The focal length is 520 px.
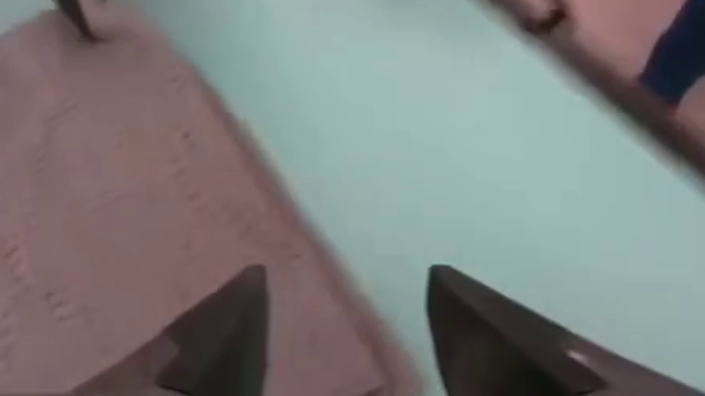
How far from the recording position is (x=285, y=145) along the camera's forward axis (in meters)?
0.214

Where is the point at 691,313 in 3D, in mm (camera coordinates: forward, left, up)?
(177, -108, -37)

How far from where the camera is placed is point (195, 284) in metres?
0.186

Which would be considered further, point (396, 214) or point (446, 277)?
point (396, 214)

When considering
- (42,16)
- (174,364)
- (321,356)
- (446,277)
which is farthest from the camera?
(42,16)

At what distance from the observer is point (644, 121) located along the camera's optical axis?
0.692 ft

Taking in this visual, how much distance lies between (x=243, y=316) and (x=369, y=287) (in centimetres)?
11.1

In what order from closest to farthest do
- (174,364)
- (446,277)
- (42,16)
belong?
(174,364) → (446,277) → (42,16)

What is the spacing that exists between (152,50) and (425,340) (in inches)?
6.98

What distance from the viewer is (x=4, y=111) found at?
224 millimetres

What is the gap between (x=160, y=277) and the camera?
0.615 ft

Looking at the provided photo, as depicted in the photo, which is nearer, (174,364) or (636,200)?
(174,364)

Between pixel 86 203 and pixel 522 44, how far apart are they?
7.65 inches

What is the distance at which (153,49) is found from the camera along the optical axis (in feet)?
0.780

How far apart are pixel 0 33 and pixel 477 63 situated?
237 mm

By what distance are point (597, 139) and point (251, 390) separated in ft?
0.569

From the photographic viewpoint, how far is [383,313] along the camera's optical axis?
182mm

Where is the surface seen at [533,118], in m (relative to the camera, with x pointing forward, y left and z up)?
(0.213, -0.071, 0.031)

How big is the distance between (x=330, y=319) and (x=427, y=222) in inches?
1.99

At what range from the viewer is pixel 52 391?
16.8 centimetres

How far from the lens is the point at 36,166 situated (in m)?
0.210

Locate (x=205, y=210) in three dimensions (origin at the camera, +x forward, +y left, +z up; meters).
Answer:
(0.199, 0.058, -0.005)

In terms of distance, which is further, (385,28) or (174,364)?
(385,28)
